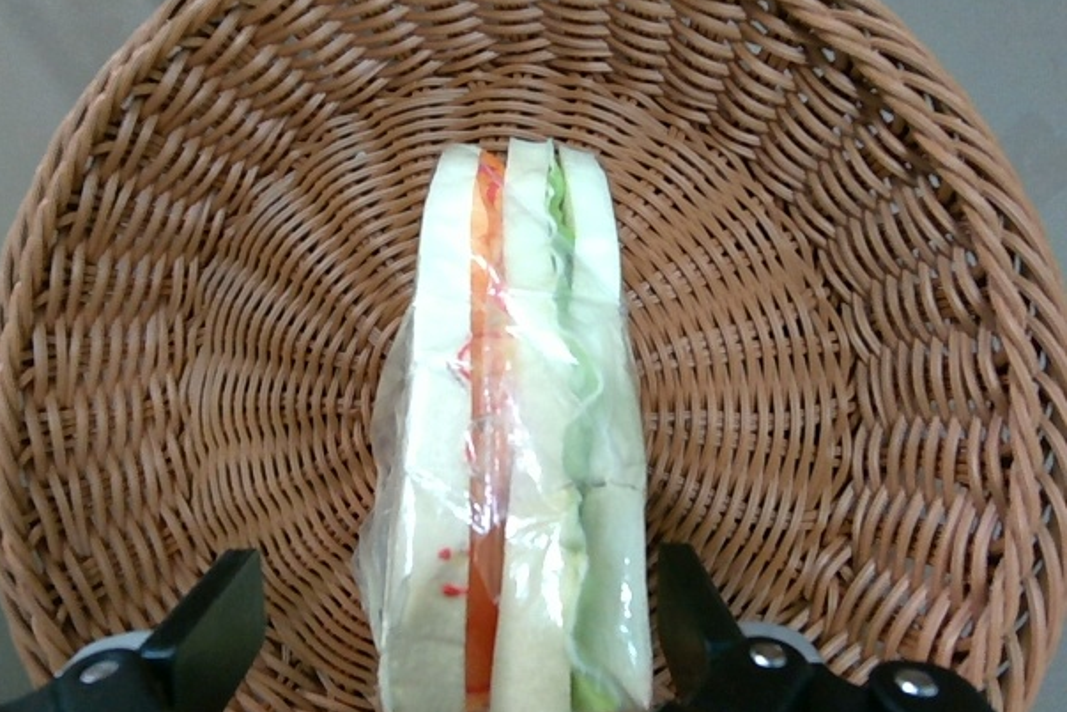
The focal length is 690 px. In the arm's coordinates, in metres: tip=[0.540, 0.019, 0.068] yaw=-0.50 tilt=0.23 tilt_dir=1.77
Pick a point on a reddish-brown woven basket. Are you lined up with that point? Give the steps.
Reddish-brown woven basket: at (202, 316)
Where the gripper would land: (455, 525)
Gap right in the picture ≈ -0.101 m
Gap up in the picture ≈ 0.051 m
Picture right, in the arm's axes = (cos(yaw), sin(yaw)) = (cos(-0.50), sin(-0.50)) = (0.878, -0.479)
Picture up, in the arm's axes = (-sin(yaw), cos(yaw)) = (0.479, 0.878)
Move = gap right × picture right + gap up × picture up = -0.101 × (0.878, -0.479) + 0.051 × (0.479, 0.878) = (-0.064, 0.093) m
Goal = tip + move = (0.540, 0.019) + (-0.064, 0.093) = (0.476, 0.112) m
Distance to move = √((-0.064)² + 0.093²) = 0.113 m
Lined up (within 0.02 m)? 0.113 ≥ 0.02, so no
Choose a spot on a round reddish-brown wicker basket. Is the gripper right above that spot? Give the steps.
Round reddish-brown wicker basket: at (167, 316)
Where the gripper would land: (455, 525)
Gap right in the picture ≈ -0.110 m
Gap up in the picture ≈ 0.051 m
Picture right, in the arm's axes = (cos(yaw), sin(yaw)) = (cos(-0.50), sin(-0.50)) = (0.878, -0.479)
Picture up, in the arm's axes = (-sin(yaw), cos(yaw)) = (0.479, 0.878)
Move = gap right × picture right + gap up × picture up = -0.110 × (0.878, -0.479) + 0.051 × (0.479, 0.878) = (-0.072, 0.097) m
Goal = tip + move = (0.540, 0.019) + (-0.072, 0.097) = (0.468, 0.116) m
Distance to move = √((-0.072)² + 0.097²) = 0.121 m
Lined up (within 0.02 m)? 0.121 ≥ 0.02, so no
